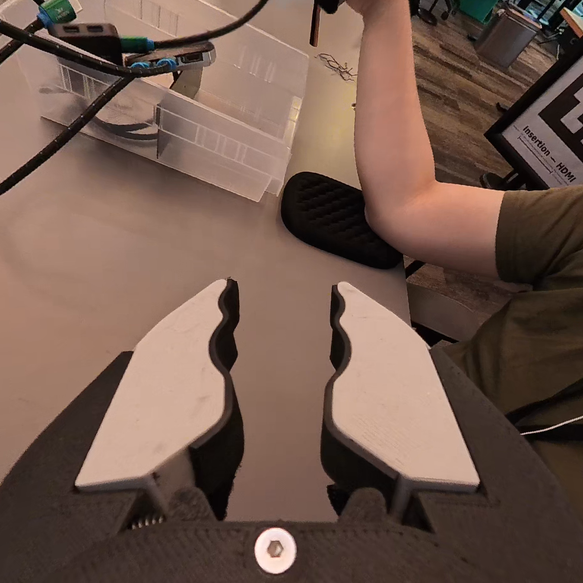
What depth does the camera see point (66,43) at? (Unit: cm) 32.7
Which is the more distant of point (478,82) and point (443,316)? point (478,82)
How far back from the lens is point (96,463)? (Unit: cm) 6.3
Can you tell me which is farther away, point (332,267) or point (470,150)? point (470,150)
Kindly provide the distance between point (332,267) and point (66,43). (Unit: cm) 34.7
